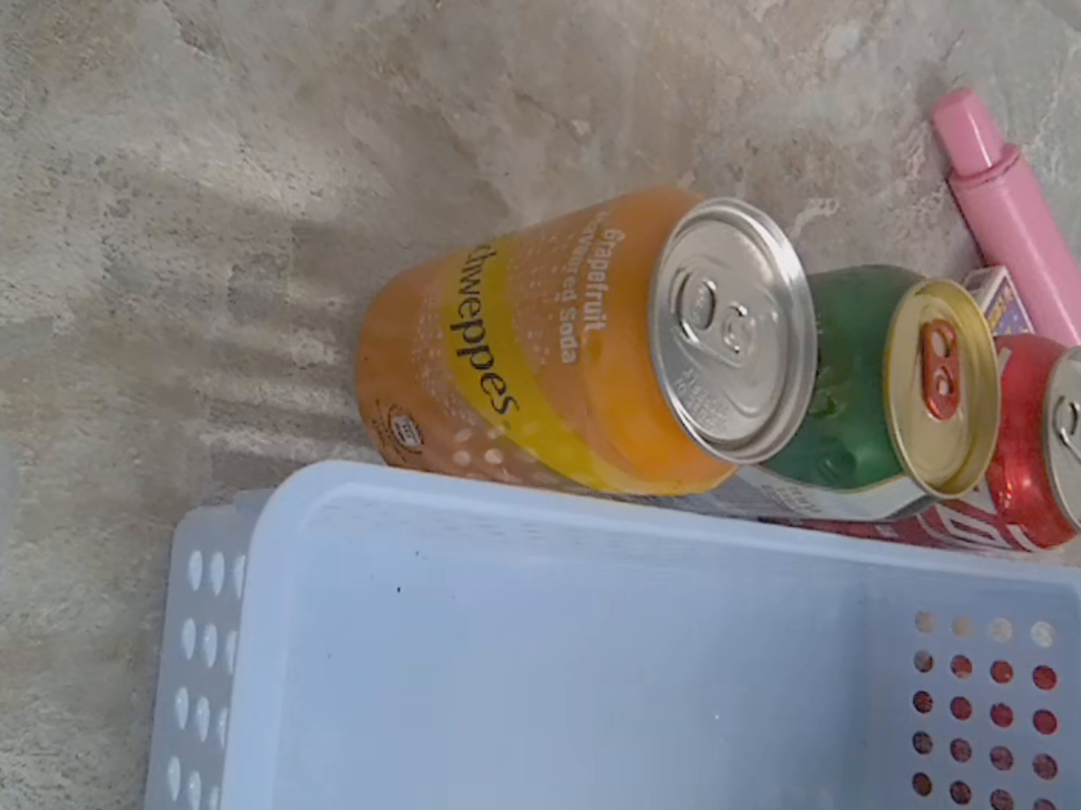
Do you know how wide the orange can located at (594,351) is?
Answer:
Around 5.8 cm.
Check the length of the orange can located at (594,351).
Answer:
Around 11.5 cm.
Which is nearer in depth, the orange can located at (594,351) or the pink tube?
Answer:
The orange can.
